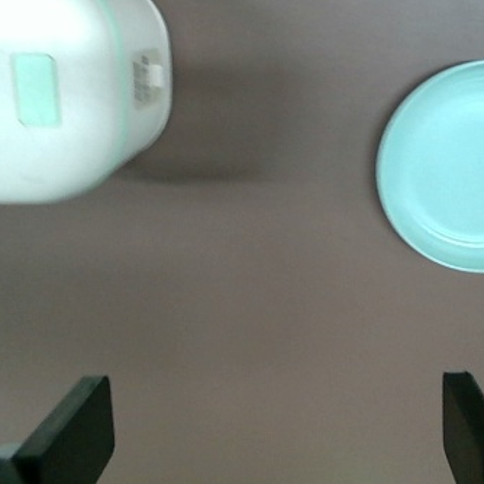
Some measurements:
> Determine the left-right offset of the pale green button from the fingertips.
Roughly 16.6 centimeters to the left.
> Find how much the pale green button is above or below the end effector axis, per the wrist camera.
Shift 9.6 centimeters up to line up.
> If we only count the gripper's forward direction, how far is the pale green button from the fingertips?
19.8 centimeters.
